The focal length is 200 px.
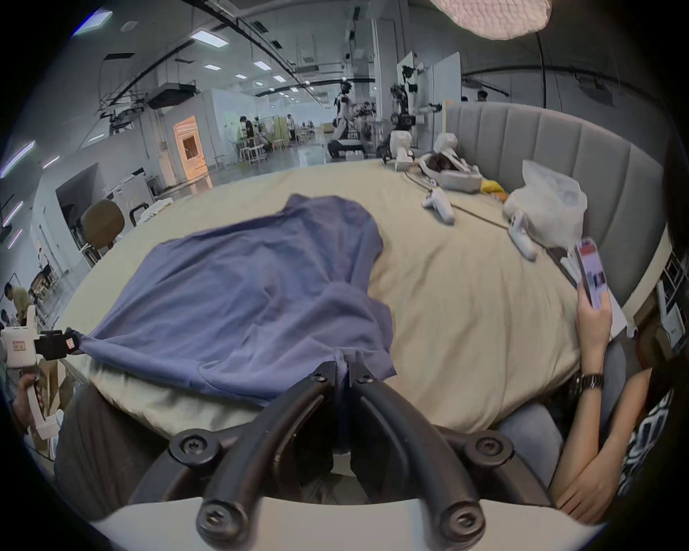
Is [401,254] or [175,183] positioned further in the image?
[175,183]

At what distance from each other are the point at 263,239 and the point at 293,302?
19.6 cm

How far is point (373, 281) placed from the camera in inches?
11.44

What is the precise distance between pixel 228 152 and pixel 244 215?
6.948 m

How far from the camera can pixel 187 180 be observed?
5.084 m

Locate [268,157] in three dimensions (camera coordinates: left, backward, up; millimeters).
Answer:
(2190, -4976, 3417)

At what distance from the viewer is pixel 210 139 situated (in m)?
4.710

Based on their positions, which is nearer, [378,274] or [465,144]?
[378,274]

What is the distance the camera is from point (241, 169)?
4.338 m

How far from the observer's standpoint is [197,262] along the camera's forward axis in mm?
357

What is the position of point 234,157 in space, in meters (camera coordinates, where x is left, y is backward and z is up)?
(3.541, -5.243, 3.815)

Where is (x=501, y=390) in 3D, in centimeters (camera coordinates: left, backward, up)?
(-16.5, -15.0, -12.1)

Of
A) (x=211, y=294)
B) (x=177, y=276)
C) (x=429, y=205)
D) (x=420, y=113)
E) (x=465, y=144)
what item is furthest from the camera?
(x=420, y=113)

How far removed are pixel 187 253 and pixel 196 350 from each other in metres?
0.289

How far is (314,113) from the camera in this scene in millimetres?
5152

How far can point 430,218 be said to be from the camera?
1.404 feet

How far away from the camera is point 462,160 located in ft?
2.319

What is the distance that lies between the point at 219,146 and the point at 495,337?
25.160 ft

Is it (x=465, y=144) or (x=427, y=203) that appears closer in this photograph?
(x=427, y=203)

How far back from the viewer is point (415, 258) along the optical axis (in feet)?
1.060

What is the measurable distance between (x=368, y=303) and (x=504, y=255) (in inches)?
11.78

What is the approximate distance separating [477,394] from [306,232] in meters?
0.373

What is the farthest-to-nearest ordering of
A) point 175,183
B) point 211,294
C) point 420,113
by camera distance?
point 175,183
point 420,113
point 211,294
